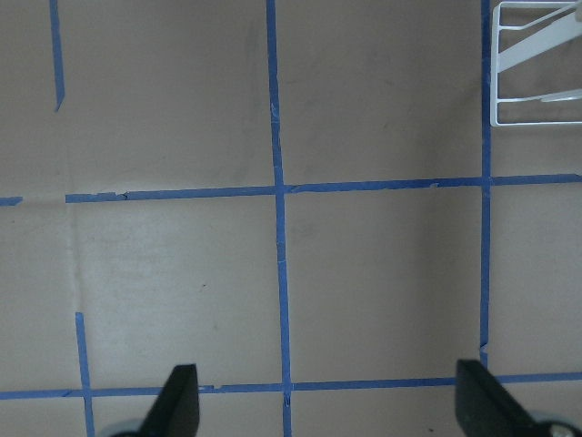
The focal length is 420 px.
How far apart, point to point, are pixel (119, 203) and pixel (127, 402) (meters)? 0.247
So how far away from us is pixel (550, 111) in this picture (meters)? 0.475
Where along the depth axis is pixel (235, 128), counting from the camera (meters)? 0.484
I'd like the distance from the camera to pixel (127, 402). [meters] 0.523
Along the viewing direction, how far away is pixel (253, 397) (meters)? 0.520
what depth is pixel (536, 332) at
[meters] 0.505
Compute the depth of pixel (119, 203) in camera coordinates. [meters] 0.495
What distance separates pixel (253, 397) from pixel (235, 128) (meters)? 0.325
